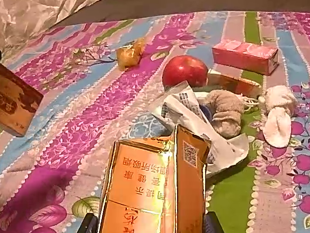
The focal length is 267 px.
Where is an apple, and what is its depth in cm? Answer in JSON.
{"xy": [185, 71], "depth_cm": 41.0}
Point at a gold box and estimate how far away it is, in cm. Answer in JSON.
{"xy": [151, 202], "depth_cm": 11.3}
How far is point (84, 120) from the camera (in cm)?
42.5
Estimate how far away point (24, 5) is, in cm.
133.4
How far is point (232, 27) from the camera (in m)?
0.686
